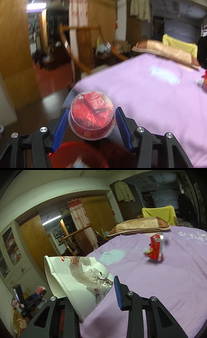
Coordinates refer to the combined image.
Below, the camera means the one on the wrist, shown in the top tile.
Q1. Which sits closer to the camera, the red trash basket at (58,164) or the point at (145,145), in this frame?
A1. the point at (145,145)

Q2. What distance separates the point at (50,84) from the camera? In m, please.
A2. 1.99 meters

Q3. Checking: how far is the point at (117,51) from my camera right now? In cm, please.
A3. 218 centimeters

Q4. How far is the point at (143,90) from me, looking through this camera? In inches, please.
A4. 11 inches

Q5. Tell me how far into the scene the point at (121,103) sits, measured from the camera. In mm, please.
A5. 216 millimeters

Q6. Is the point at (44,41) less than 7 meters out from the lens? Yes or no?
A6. yes

